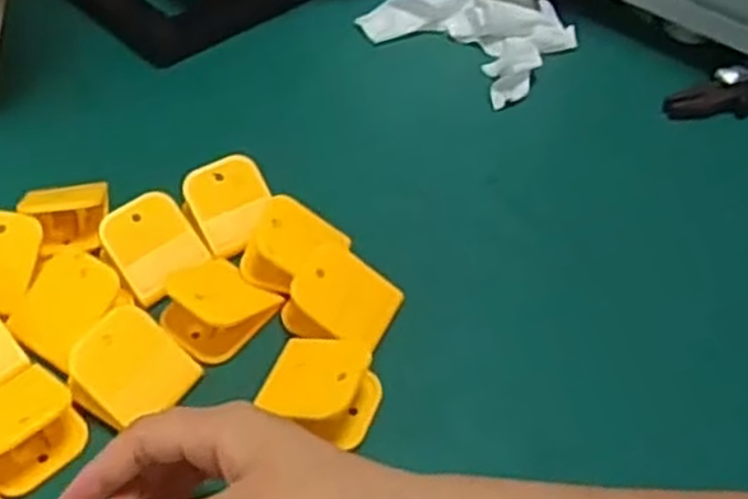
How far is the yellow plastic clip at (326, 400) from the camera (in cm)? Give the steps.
Edges: (276, 359), (377, 409)
Real size ≈ 5.6 cm
Size in the image = √((377 − 276)² + (409 − 359)²) = 113 px
Focal length ≈ 860 px
Depth = focal length × real size / size in the image = 860 × 5.6 / 113 = 42.6 cm
